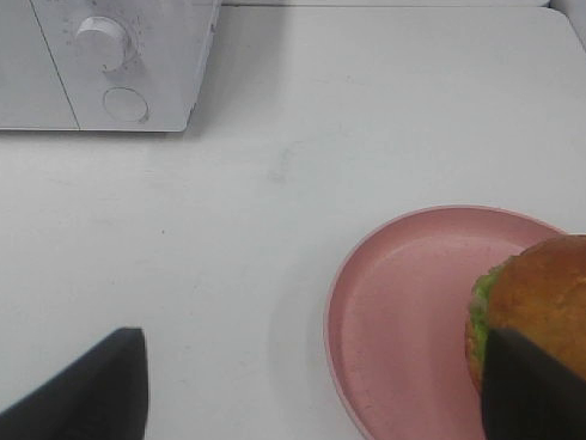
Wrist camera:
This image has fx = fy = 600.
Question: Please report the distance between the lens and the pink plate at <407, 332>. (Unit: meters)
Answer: The pink plate at <407, 332> sits about 0.396 m away.

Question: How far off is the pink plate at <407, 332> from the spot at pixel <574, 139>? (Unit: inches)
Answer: My estimate is 10.4 in.

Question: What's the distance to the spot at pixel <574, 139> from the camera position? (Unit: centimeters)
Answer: I'd say 52.7 cm.

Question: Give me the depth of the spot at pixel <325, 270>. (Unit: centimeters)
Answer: It's 43.7 cm away.

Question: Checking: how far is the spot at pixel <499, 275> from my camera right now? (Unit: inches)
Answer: The depth is 13.9 in.

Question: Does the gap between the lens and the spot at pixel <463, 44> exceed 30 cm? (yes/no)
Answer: Yes

